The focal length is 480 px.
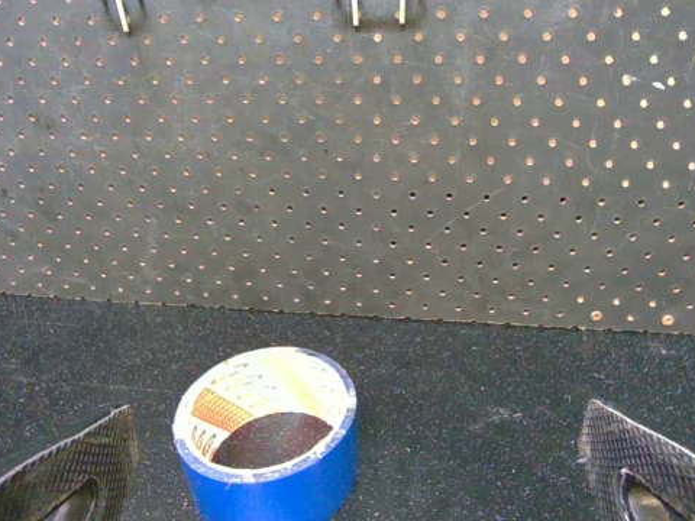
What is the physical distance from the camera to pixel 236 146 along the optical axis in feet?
1.109

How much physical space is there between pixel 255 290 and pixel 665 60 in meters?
0.318

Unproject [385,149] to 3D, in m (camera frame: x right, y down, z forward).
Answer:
(0.026, -0.075, 0.321)

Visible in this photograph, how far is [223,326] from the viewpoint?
0.379 meters

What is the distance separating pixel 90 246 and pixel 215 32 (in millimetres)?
205

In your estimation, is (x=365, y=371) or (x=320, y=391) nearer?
(x=320, y=391)

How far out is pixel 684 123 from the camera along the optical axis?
28.6 cm

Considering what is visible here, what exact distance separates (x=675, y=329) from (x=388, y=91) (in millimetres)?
271

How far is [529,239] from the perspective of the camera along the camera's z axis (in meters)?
0.332

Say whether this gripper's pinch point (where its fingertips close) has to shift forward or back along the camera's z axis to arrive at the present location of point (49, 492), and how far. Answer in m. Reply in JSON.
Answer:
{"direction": "back", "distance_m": 0.028}

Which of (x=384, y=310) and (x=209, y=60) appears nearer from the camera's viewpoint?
(x=209, y=60)

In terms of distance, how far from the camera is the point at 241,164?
343mm

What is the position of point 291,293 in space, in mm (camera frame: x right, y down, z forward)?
(-44, 26, 382)

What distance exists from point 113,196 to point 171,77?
10.8 centimetres

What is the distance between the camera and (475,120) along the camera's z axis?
30.4cm

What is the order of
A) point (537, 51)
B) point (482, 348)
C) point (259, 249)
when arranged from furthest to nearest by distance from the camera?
1. point (259, 249)
2. point (482, 348)
3. point (537, 51)

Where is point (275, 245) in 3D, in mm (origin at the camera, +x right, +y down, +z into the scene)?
(-55, -12, 367)

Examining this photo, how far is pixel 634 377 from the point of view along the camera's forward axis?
311 mm

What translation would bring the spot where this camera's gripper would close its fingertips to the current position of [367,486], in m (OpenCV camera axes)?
(0.008, 0.090, 0.153)

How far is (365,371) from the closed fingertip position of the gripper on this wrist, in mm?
233

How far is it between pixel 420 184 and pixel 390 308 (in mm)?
103

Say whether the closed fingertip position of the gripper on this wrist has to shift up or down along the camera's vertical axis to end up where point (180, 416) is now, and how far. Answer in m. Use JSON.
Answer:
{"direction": "down", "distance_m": 0.046}

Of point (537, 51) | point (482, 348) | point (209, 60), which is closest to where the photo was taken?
point (537, 51)

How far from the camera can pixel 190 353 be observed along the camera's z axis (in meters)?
0.352

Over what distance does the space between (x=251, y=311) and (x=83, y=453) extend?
318 mm

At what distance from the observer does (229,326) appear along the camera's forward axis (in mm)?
379

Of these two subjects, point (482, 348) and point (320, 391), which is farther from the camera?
point (482, 348)
